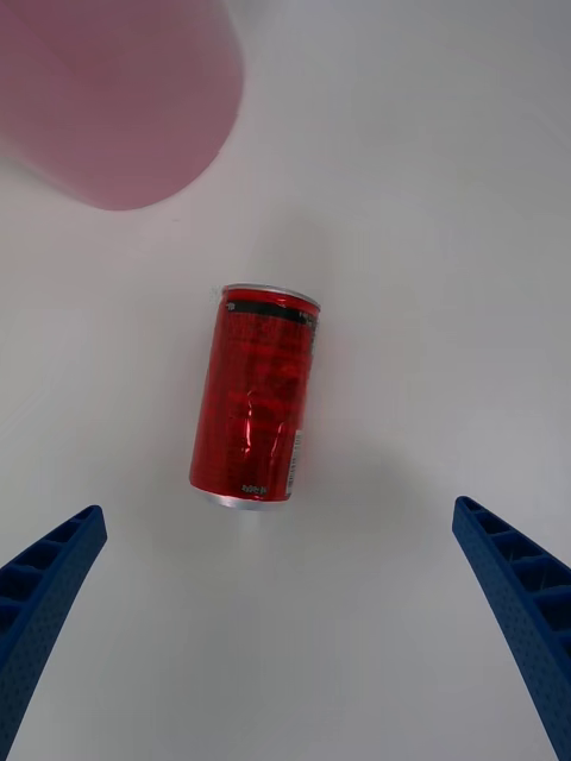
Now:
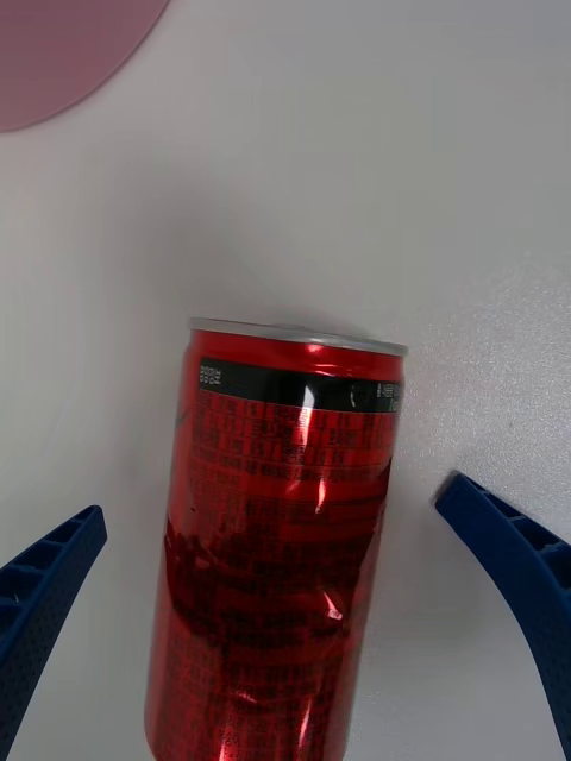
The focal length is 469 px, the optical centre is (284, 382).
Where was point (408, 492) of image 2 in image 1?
[334, 384]
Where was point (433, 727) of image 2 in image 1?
[344, 508]
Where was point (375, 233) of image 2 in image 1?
[321, 258]
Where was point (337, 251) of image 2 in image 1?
[303, 267]
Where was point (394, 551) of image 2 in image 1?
[326, 415]
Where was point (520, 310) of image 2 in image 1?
[387, 293]
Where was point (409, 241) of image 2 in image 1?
[337, 262]
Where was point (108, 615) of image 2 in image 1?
[170, 466]
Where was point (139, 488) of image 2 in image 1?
[194, 392]
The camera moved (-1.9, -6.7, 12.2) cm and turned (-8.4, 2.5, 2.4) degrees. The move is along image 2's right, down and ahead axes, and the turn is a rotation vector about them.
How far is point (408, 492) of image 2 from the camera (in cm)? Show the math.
In image 1: (334, 384)
Lens distortion: small
With the camera's turn undone = (334, 384) rotated by (8.4, -2.5, -2.4) degrees = (312, 313)
Shift in y = 313 - 492 = -179 px
Pixels from centre = 313 - 382 = -69 px
Depth = (focal length * move down - pixels from centre * move ahead) / shift = (469 * (-6.7) - (-69) * 12.2) / (-179) = (-3142.3 - (-841.8)) / (-179) = -2300.5 / (-179) = 12.9 cm
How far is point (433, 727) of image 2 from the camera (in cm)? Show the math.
In image 1: (344, 508)
Lens distortion: small
With the camera's turn undone = (344, 508) rotated by (8.4, -2.5, -2.4) degrees = (326, 434)
Shift in y = 434 - 727 = -293 px
Pixels from centre = 434 - 382 = 52 px
Depth = (focal length * move down - pixels from centre * move ahead) / shift = (469 * (-6.7) - 52 * 12.2) / (-293) = (-3142.3 - 634.4) / (-293) = -3776.7 / (-293) = 12.9 cm
